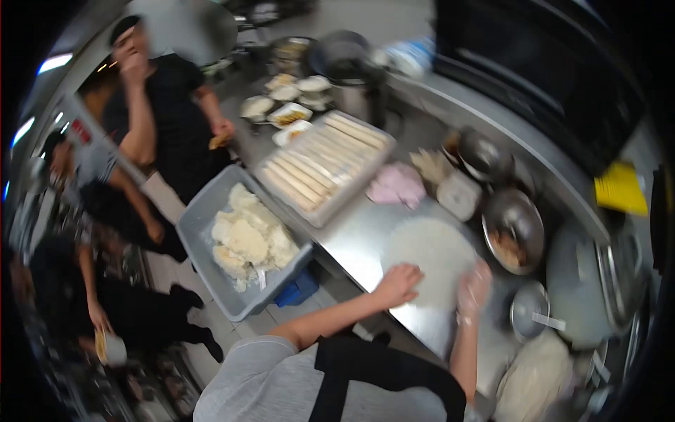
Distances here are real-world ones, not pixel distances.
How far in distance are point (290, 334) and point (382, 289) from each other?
230 mm

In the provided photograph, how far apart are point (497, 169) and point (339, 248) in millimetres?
472

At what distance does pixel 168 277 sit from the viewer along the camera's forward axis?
1460 millimetres

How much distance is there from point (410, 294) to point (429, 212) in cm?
24.6

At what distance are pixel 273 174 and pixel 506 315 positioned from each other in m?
0.750

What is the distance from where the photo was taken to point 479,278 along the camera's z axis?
393 mm

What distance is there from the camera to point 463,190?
48.6 centimetres

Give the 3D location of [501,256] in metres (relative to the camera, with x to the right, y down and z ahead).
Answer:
(0.412, 0.094, 0.423)

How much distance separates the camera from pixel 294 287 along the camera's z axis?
836 millimetres

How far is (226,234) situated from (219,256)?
0.115 metres

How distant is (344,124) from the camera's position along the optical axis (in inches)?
25.10

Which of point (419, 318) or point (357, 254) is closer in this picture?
point (419, 318)

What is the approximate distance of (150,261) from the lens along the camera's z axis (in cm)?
150.6

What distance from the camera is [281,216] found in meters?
0.885

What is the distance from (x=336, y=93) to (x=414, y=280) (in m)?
0.655

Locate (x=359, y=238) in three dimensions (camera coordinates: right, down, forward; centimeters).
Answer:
(5.8, 5.0, 57.1)

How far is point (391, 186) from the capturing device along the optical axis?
61.6cm

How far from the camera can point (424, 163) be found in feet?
2.076

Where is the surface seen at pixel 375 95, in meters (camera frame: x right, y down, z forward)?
(0.130, -0.429, 0.655)
